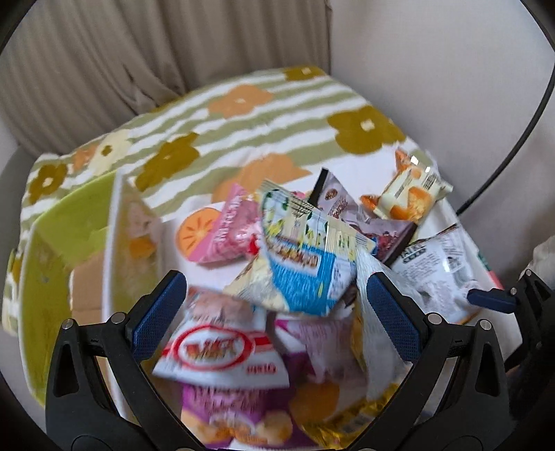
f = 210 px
Let me know whether the surface at (332, 65) is farther from the camera than 210 centimetres.
A. No
B. Yes
A
Estimate depth: the surface at (108, 301).
A. 23.8 centimetres
B. 13.6 centimetres
B
depth from camera for the surface at (109, 176)
A. 23.0 centimetres
B. 6.2 centimetres
C. 12.0 centimetres
A
Relative to the camera, is the surface at (278, 151) nearer than the surface at (407, 191)?
A. No
B. Yes
A
Can you tell me whether the surface at (240, 55) or the surface at (268, 393) is closer to the camera?
A. the surface at (240, 55)
B. the surface at (268, 393)
B
Compute the norm of the vector from the surface at (109, 176) to the surface at (108, 301).
A. 28.6 centimetres
B. 69.3 centimetres
C. 18.4 centimetres
D. 44.5 centimetres
C
In three-dimensional space, how far apart are the surface at (278, 151) and the surface at (332, 65)?
A. 99.3 centimetres
B. 190.8 centimetres
C. 366.8 centimetres
D. 705.2 centimetres
A
